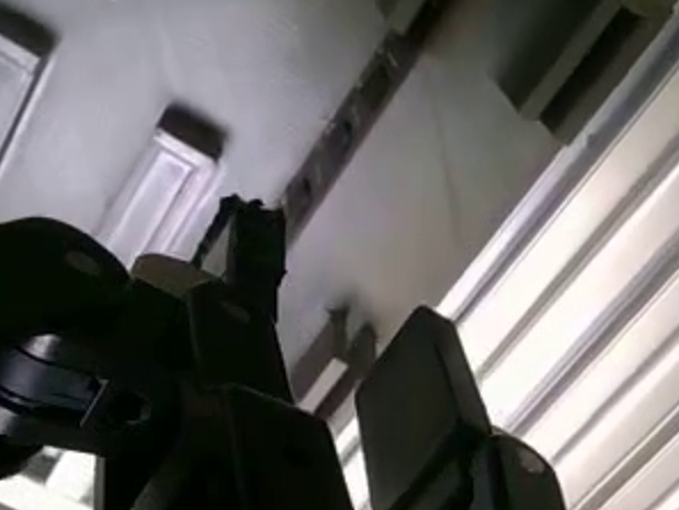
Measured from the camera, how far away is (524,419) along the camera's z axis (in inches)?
10.90

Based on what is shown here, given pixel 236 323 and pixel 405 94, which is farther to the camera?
pixel 405 94

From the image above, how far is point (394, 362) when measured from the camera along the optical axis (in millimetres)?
148

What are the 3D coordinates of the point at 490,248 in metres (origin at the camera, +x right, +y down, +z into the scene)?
(0.041, -0.001, 0.251)

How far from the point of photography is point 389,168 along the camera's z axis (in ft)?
0.765

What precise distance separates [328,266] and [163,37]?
0.235 feet

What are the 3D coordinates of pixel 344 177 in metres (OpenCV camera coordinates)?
(0.001, -0.019, 0.234)

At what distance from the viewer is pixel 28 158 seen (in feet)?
0.747

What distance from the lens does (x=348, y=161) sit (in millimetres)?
231

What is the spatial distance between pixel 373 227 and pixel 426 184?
0.058 ft

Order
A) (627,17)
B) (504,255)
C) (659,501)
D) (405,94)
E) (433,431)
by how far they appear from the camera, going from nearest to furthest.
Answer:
(433,431)
(627,17)
(405,94)
(504,255)
(659,501)

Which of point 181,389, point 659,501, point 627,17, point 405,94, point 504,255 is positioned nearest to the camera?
point 181,389

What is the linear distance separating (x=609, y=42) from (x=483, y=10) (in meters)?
0.031

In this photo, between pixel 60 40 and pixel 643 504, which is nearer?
pixel 60 40

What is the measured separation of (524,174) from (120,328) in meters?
0.152

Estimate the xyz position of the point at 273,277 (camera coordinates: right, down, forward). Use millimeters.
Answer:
(-10, 3, 131)

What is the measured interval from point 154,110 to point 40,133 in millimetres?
29

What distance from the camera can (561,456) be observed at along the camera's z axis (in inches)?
11.14

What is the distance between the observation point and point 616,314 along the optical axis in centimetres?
26.2

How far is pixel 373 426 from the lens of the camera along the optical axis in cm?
14.3

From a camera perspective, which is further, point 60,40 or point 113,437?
point 60,40

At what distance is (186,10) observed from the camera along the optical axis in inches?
8.47

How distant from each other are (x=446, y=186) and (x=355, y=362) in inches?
2.07
